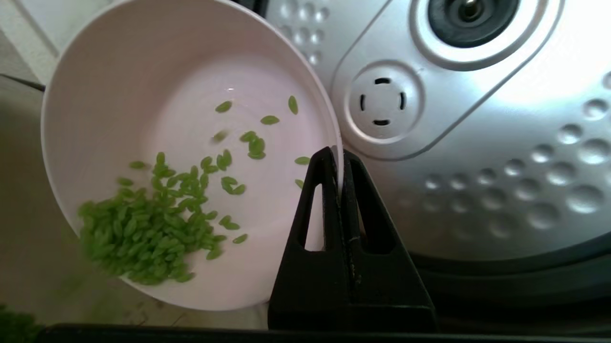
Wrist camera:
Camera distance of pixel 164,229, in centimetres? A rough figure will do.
approximately 17 centimetres

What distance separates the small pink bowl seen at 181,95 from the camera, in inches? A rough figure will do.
approximately 6 inches

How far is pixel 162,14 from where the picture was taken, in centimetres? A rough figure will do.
approximately 13 centimetres

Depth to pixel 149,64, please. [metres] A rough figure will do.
approximately 0.15 metres

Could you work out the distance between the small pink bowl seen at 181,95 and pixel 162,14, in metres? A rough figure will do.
approximately 0.04 metres

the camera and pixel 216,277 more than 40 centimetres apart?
no

